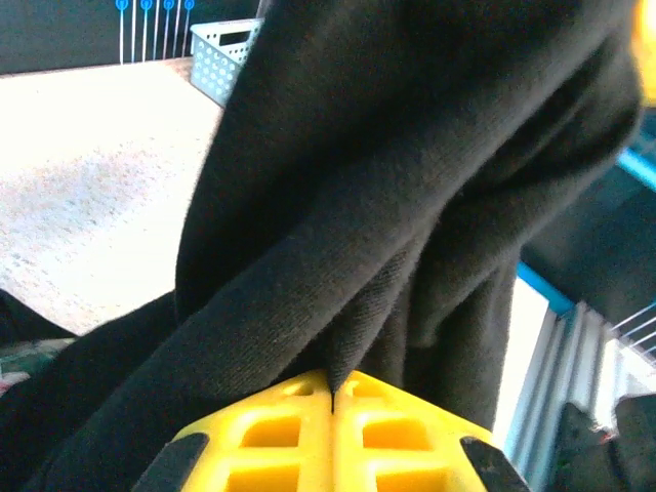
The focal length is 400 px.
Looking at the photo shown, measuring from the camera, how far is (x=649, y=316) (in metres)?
0.59

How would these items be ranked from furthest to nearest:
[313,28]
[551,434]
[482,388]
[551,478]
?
[551,434] → [551,478] → [482,388] → [313,28]

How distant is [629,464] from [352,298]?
38.9 cm

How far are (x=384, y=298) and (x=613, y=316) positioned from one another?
2.304ft

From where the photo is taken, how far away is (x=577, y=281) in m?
0.63

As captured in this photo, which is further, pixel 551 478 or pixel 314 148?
pixel 551 478

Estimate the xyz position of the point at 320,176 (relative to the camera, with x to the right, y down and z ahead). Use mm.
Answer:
(-1, -13, 77)

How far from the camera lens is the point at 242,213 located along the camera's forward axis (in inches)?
3.20

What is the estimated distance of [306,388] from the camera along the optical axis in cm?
8.0

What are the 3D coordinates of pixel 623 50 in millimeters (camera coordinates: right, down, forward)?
(49, -32, 65)

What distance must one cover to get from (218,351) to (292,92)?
0.156ft

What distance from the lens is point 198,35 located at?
1.835ft

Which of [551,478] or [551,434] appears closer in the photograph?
[551,478]

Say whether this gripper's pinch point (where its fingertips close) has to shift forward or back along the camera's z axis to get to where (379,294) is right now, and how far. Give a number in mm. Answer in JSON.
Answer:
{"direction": "back", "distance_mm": 17}

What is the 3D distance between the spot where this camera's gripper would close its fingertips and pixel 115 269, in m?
0.34

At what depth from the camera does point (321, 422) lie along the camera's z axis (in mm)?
67

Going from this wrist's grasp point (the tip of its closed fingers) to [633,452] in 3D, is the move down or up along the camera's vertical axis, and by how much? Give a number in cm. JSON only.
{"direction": "down", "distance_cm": 13.7}

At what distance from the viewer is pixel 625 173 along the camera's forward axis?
1.755 ft

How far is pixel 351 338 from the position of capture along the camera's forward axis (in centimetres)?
7.9

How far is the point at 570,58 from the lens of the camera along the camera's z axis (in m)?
0.06

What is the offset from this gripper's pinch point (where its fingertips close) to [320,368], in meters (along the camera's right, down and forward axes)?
(-0.003, -0.008, -0.007)

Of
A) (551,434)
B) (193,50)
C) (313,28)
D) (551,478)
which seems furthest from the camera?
(193,50)

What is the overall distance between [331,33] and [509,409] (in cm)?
48.1

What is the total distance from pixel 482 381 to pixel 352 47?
0.08 metres

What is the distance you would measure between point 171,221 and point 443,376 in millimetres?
391

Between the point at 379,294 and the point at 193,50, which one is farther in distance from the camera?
the point at 193,50

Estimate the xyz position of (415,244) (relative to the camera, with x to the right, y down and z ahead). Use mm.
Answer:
(16, 0, 75)
